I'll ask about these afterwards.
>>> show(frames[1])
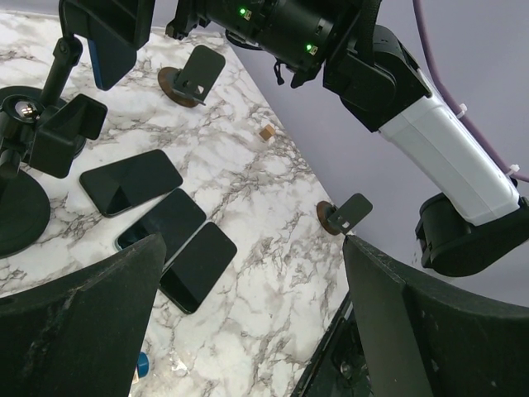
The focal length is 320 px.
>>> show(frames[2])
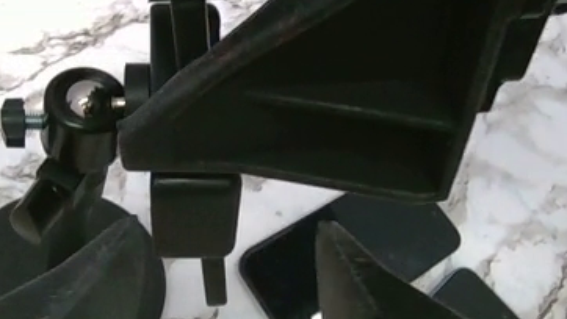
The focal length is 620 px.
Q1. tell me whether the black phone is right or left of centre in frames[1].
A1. Left.

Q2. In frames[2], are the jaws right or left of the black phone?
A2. Left.

